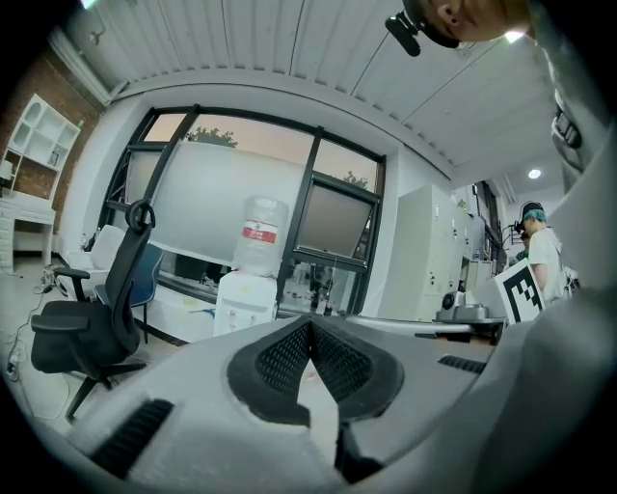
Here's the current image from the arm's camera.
Tell me the distance from the viewpoint to pixel column 183, row 311. No need to be exact. Write numbers in words.
Three feet.
Of pixel column 295, row 239 and pixel column 322, row 312, which is a longer way from the camera?
Pixel column 322, row 312.
How far from the camera would you say pixel column 427, row 315 is? No need to be exact. Write numbers in words.
Three feet.
Give me the range from the camera to pixel column 388, row 264. No need to be exact. Write numbers in words.
Four feet.
Pixel column 183, row 311 from pixel column 322, row 312, distance? No need to be exact. Write numbers in words.
Five feet.
does pixel column 370, row 293 sit further than 2 feet away from the lens
Yes or no?
Yes.
Camera distance of pixel column 316, row 123? No need to be exact. Write numbers in words.
Five feet.
